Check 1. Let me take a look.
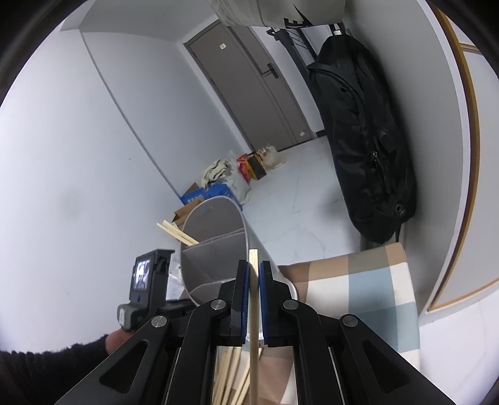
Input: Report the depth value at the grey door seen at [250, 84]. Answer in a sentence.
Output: The estimated depth of the grey door seen at [250, 84] from the camera is 192.3 cm.
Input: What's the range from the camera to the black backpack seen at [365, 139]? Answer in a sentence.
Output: The black backpack seen at [365, 139] sits 25.0 cm from the camera.
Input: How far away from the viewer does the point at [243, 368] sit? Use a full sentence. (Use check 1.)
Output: The distance between the camera and the point at [243, 368] comes out to 20.2 cm.
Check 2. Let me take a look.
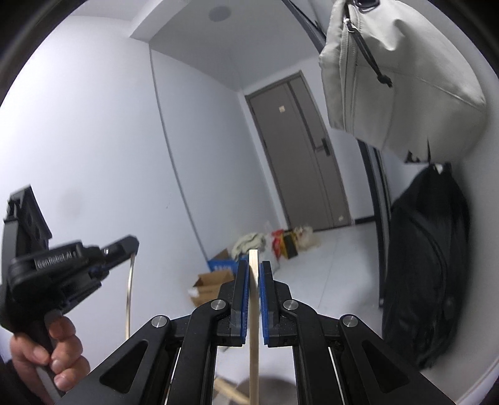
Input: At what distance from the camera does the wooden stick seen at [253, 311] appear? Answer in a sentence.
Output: The distance between the camera and the wooden stick seen at [253, 311] comes out to 11.6 cm.
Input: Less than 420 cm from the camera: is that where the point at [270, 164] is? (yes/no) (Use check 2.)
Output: Yes.
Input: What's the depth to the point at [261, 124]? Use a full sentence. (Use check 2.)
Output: The distance between the camera and the point at [261, 124] comes out to 232.2 cm.
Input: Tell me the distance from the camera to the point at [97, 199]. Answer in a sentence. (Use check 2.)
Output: In camera coordinates, the point at [97, 199] has a depth of 74.4 cm.
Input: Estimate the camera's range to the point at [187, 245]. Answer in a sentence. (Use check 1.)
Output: The point at [187, 245] has a depth from the camera of 25.1 cm.
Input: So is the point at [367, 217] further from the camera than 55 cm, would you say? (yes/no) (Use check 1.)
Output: No.
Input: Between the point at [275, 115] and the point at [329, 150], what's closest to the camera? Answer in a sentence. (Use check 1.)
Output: Comparing the point at [275, 115] and the point at [329, 150], the smaller distance from the camera belongs to the point at [329, 150].
